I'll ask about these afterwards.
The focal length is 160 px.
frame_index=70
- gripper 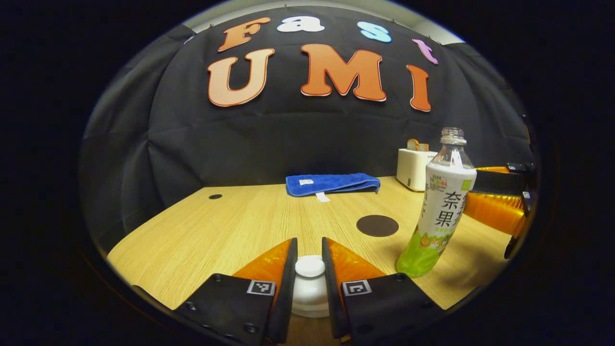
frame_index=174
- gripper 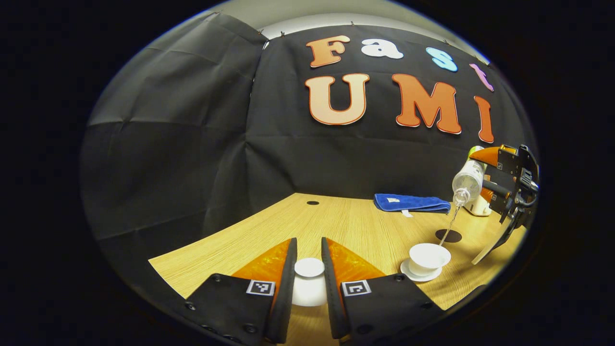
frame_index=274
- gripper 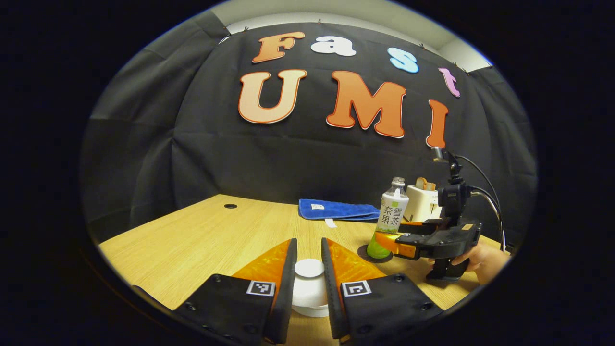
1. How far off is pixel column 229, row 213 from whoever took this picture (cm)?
51 cm
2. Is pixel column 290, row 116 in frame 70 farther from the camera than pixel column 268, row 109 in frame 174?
No
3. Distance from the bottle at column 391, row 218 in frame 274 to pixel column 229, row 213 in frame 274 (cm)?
52 cm
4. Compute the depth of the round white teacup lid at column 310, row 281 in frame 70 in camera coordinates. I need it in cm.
8 cm
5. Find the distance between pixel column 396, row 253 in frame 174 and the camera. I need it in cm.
27 cm
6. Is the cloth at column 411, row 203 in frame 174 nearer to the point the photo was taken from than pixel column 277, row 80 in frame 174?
Yes
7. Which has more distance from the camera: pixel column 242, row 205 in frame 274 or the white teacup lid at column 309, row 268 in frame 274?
Pixel column 242, row 205 in frame 274
